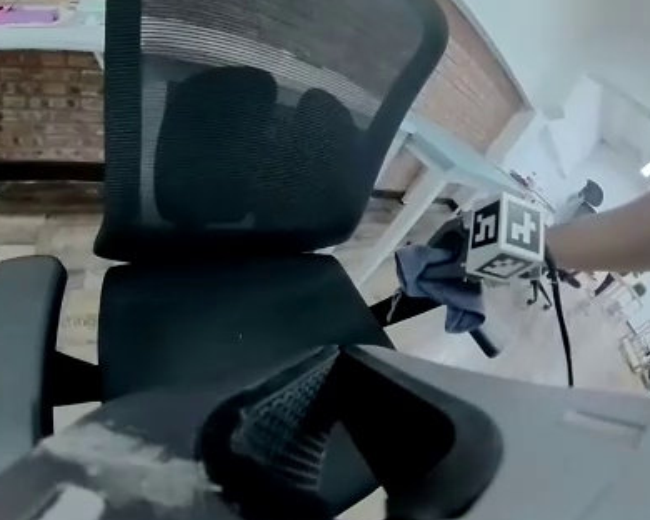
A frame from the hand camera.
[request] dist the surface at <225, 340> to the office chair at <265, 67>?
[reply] I'd say 0.386 meters.
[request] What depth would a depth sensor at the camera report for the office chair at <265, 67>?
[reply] I'd estimate 0.245 meters.
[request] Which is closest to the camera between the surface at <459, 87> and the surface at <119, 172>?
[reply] Should be the surface at <119, 172>.
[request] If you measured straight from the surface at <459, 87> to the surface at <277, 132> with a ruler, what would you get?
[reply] 1.762 meters
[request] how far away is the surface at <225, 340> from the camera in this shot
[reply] Approximately 0.373 meters.
